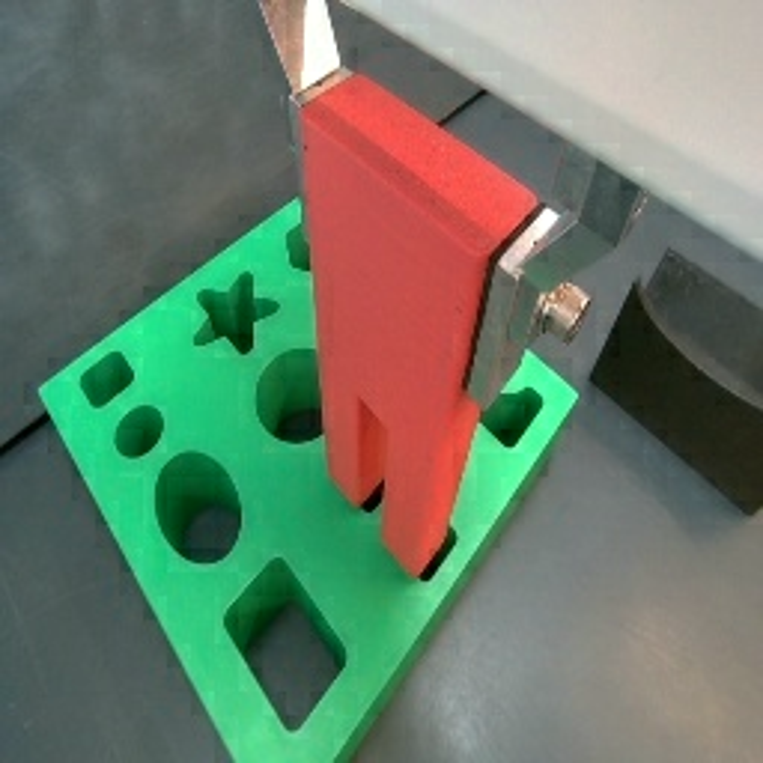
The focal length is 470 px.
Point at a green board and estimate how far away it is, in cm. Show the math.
Pixel: (204, 403)
Edges: (80, 358), (449, 600)
Span in the image = sqrt((449 - 80)^2 + (600 - 358)^2) = 441 px
Actual span ≈ 24.3 cm
Distance from the camera = focal length * actual span / span in the image = 470 * 24.3 / 441 = 25.9 cm
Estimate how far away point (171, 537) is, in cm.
25.6
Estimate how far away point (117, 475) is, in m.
0.249
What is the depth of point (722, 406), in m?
0.282
